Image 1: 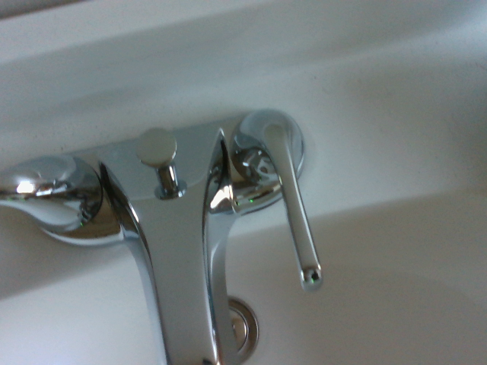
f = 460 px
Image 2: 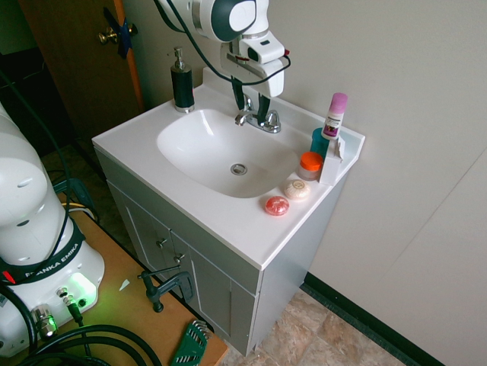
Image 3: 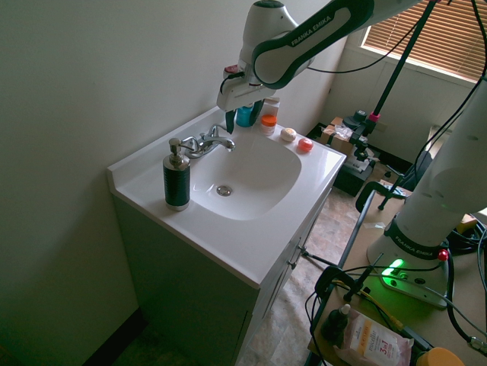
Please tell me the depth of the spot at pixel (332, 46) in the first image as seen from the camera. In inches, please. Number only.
11.0
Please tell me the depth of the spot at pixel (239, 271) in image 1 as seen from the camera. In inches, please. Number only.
10.1
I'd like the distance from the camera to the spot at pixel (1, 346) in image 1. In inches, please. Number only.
9.8
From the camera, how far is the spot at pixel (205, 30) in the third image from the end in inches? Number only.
10.9
